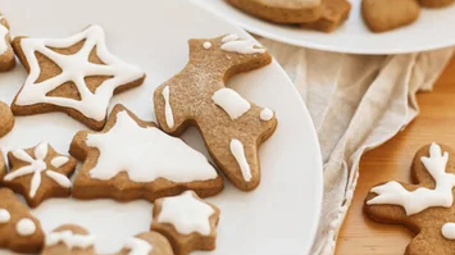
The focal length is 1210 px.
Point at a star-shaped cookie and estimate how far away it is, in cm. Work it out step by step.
Pixel: (72, 76)
Endpoints: (28, 74), (144, 77)
Span in the image = √((144 − 28)² + (77 − 74)²) = 116 px
Physical span ≈ 6.3 cm
Depth = focal length × physical span / span in the image = 1210 × 6.3 / 116 = 65.7 cm
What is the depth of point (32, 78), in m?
0.653
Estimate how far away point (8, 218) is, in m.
0.593
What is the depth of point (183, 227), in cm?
60.6
